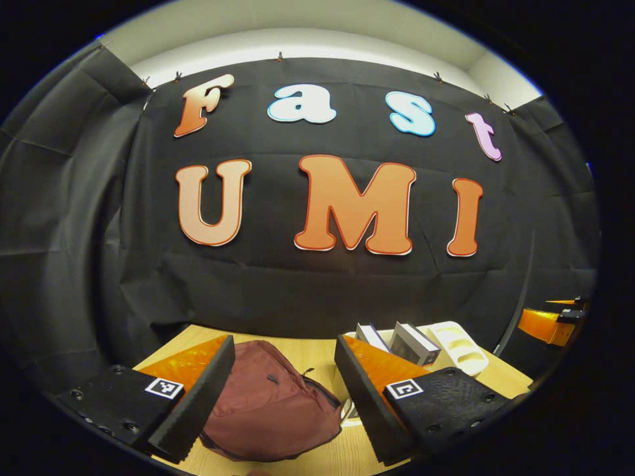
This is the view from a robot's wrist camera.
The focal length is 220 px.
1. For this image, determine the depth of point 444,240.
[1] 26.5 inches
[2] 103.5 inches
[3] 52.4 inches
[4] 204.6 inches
1
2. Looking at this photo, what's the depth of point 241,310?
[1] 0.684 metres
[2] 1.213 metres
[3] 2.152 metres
1
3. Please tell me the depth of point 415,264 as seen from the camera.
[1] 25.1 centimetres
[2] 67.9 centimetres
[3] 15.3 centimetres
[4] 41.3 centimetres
2
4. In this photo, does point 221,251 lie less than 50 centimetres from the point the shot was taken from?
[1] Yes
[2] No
2
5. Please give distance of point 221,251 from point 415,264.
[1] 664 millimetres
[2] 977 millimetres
1
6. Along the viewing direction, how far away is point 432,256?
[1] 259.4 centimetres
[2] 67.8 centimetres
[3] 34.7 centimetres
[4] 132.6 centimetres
2
